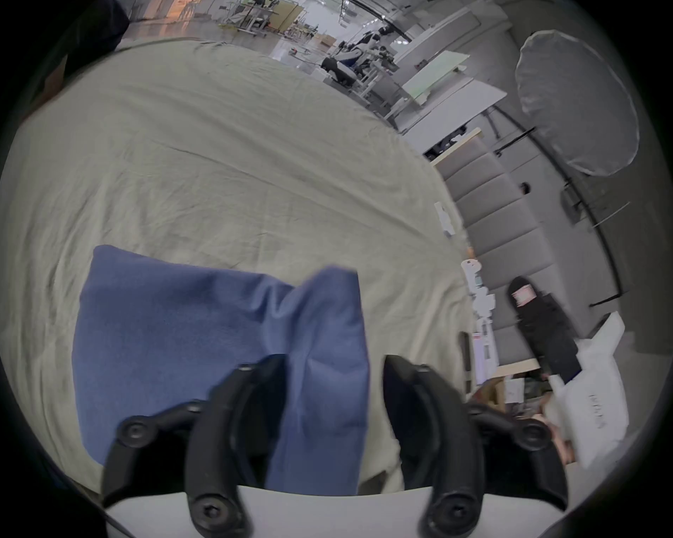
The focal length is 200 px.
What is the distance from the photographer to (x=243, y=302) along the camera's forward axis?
6.29 inches

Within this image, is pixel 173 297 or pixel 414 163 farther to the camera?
pixel 414 163

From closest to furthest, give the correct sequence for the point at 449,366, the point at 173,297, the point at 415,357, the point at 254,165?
1. the point at 173,297
2. the point at 254,165
3. the point at 415,357
4. the point at 449,366

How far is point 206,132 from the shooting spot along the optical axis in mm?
194

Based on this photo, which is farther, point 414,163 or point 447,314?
point 414,163

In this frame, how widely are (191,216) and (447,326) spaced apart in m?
0.48

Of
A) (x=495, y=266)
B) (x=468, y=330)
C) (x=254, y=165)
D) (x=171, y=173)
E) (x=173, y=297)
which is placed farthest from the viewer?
(x=495, y=266)

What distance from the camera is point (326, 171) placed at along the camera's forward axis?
0.32 meters

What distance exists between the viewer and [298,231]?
0.23 m

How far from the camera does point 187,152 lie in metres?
0.17

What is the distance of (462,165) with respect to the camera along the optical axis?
84.0 centimetres

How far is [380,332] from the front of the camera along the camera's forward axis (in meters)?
0.26

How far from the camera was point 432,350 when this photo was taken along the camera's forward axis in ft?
1.06

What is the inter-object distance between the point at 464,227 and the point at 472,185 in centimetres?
23.0

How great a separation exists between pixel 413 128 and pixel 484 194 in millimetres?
2799

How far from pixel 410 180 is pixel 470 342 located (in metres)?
0.52

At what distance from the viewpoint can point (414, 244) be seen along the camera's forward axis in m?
0.42

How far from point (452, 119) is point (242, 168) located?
119.74 inches

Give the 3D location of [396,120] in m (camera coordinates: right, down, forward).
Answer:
(1.184, -2.902, 3.136)

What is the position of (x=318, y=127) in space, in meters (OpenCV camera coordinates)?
(-0.039, -0.311, 0.370)

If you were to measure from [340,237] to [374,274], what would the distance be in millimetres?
74

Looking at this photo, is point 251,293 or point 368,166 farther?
point 368,166

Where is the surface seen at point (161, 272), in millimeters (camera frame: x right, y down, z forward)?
(-141, 2, 122)
